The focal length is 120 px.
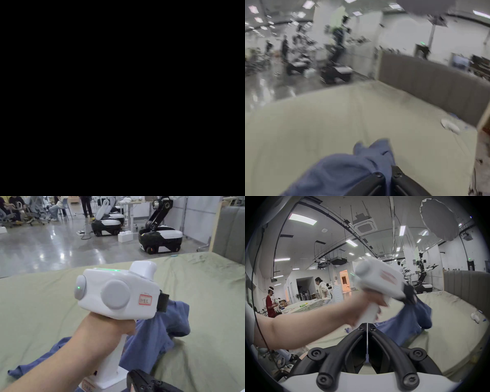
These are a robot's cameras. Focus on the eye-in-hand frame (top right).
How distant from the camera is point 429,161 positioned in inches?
14.43

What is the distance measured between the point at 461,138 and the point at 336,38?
9.044 feet

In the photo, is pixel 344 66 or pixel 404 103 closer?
pixel 404 103

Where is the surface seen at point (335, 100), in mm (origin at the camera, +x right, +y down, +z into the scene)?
(-216, 15, 789)

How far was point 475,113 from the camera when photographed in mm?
594

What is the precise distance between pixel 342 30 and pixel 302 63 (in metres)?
1.887

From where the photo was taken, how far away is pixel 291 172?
282mm

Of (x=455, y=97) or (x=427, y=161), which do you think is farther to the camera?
(x=455, y=97)

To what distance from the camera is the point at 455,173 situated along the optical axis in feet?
0.980

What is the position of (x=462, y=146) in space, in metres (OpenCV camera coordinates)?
(0.500, 0.247, 0.438)

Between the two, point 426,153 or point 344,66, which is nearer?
point 426,153

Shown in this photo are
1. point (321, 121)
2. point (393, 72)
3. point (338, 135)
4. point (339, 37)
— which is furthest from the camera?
point (339, 37)

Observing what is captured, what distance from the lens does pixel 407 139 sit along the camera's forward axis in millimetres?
489

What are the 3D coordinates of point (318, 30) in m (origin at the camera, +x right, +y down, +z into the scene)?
(-2.502, -3.349, 4.932)

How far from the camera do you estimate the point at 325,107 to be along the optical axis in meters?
0.688

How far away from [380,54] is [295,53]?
3264 millimetres

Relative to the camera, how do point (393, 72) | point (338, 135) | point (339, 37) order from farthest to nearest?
point (339, 37), point (393, 72), point (338, 135)

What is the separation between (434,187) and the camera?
258 millimetres

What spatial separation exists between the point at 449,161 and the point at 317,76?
3.254 meters

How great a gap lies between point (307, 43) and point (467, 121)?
4.141 metres

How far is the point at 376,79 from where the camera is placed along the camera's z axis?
134.5 centimetres

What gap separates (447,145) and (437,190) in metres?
0.280

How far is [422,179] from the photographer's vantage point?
293 mm
